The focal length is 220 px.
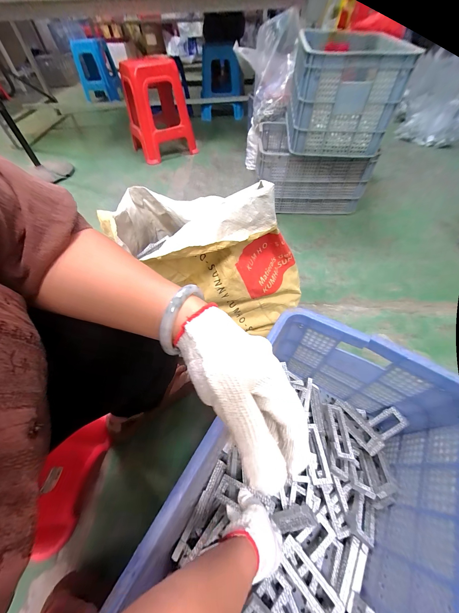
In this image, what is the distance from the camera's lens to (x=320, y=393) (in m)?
0.620

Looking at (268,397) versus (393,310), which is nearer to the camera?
(268,397)

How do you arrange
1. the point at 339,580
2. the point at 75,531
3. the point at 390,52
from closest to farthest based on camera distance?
the point at 339,580
the point at 75,531
the point at 390,52

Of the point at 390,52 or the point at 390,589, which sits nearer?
the point at 390,589

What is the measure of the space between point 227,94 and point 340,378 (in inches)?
91.32

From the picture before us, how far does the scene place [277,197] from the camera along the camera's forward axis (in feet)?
3.598

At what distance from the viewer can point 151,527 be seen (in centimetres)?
27.4

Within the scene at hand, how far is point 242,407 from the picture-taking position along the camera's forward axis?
0.159 meters

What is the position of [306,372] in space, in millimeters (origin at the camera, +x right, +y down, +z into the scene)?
(209, 179, 604)

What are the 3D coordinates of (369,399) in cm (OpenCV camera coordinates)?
(34.1, 22.6, 54.0)

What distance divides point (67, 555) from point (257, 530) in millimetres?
412

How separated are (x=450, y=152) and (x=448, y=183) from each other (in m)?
0.496

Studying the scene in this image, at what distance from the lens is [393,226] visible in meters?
1.107

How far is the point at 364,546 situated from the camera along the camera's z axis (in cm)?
41.4

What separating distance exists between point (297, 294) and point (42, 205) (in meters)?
0.560

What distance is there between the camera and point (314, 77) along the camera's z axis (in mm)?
771

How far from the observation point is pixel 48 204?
19.7 cm

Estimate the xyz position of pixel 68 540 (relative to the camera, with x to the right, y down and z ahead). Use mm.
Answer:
(-334, 483, 460)

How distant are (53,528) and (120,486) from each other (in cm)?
12.3

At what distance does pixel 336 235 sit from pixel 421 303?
1.490 ft

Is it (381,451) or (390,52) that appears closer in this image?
(381,451)

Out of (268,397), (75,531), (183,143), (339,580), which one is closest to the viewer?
(268,397)

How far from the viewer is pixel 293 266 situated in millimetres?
580
